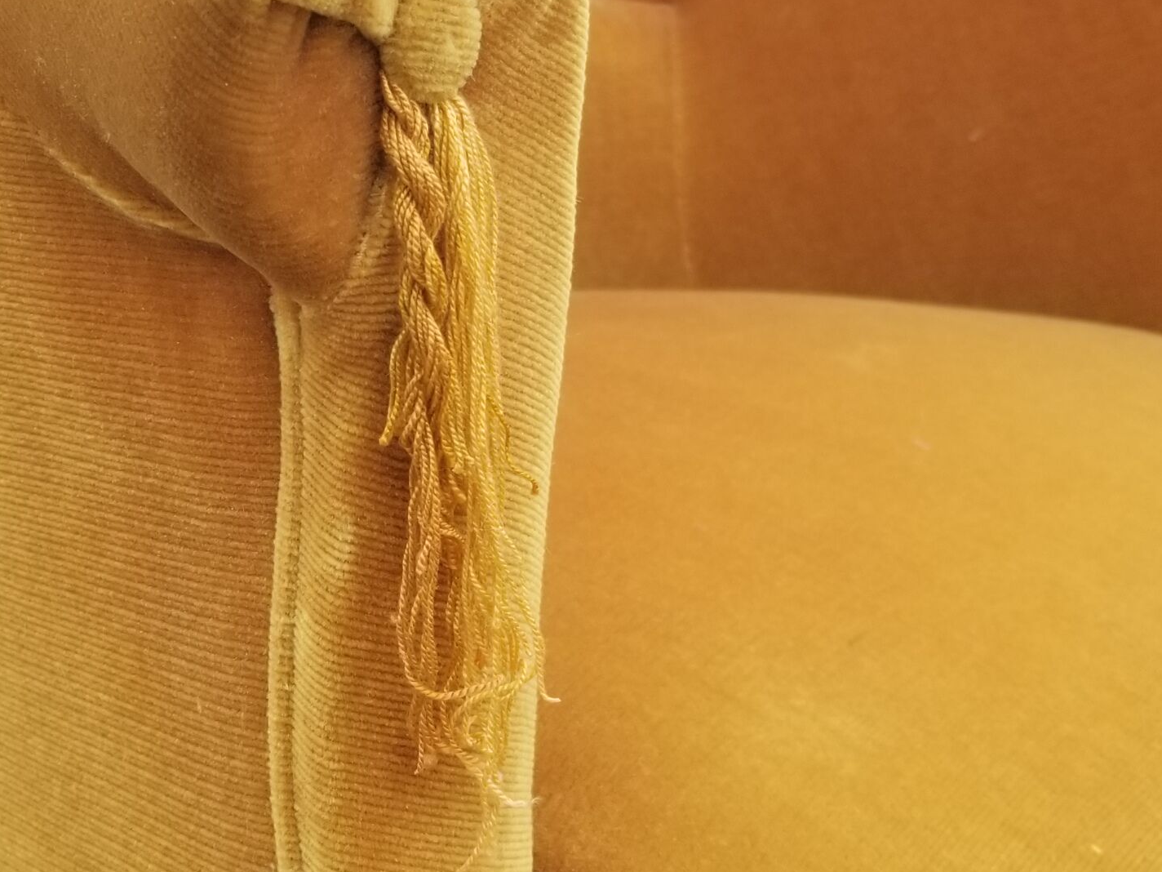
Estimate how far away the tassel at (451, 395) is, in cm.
32.8
